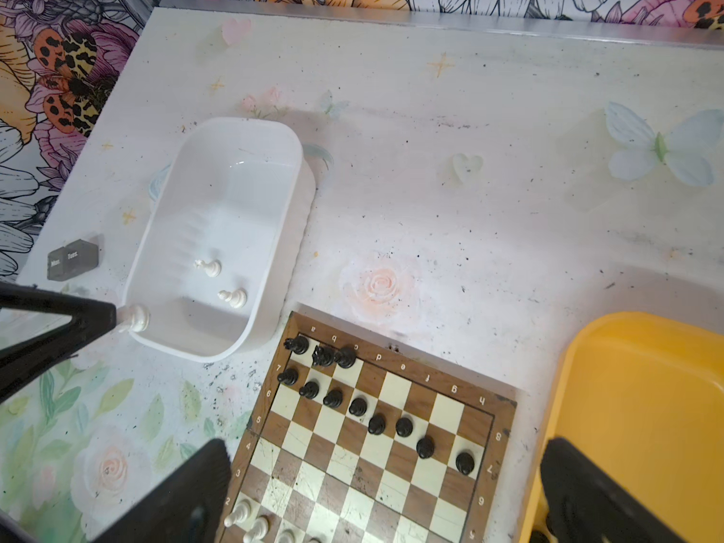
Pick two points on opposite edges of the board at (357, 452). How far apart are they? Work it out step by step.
True span ~ 24.2 cm
Edge pixels: (248, 424), (495, 489)
Apparent span = sqrt((495 - 248)**2 + (489 - 424)**2) = 255 px
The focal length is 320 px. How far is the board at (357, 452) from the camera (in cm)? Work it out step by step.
Distance = focal length * true span / apparent span = 320 * 24.2 / 255 = 30.4 cm
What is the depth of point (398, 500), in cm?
28.5
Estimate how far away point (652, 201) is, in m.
0.312
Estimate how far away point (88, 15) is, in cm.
52.9
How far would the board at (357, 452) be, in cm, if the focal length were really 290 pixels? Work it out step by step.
Distance = focal length * true span / apparent span = 290 * 24.2 / 255 = 27.5 cm
